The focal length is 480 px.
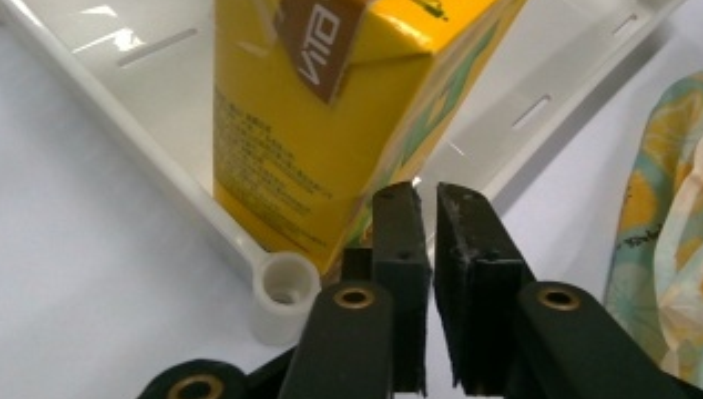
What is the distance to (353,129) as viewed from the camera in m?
0.085

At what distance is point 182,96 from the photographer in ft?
0.614

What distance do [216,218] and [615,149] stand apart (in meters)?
0.196

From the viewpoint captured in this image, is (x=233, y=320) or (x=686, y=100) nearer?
(x=233, y=320)

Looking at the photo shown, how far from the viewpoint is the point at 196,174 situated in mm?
171

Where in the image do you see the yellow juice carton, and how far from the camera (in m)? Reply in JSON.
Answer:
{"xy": [329, 94], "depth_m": 0.083}

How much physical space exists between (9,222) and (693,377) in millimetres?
202

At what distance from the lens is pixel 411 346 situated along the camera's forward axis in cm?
7.7

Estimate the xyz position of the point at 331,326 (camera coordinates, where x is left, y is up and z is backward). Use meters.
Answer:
(0.003, -0.018, -0.066)

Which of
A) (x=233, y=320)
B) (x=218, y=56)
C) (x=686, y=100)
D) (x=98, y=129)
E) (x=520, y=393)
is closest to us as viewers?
(x=520, y=393)

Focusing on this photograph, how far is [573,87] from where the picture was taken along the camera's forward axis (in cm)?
24.3

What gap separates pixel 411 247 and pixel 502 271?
15mm

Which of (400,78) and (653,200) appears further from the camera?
(653,200)

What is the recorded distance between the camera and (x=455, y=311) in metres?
0.082

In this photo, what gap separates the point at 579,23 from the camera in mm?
273

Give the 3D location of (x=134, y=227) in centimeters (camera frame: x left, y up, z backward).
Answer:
(7.0, -0.9, -16.0)

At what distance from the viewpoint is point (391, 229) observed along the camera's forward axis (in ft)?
0.284

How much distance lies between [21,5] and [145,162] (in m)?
0.057

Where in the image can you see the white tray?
[127, 94]
